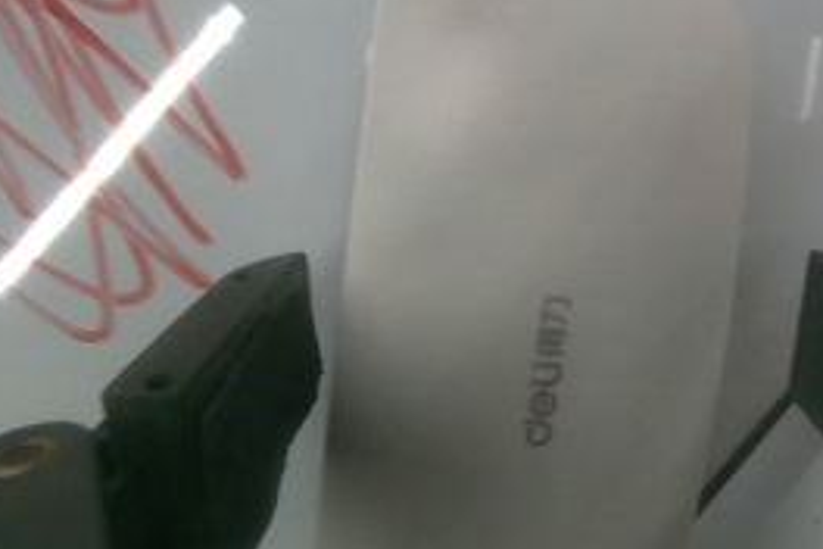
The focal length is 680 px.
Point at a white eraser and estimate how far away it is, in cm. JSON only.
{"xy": [550, 170], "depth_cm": 8.4}
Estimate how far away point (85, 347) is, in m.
0.11
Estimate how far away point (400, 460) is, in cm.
8.6
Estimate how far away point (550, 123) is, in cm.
8.4
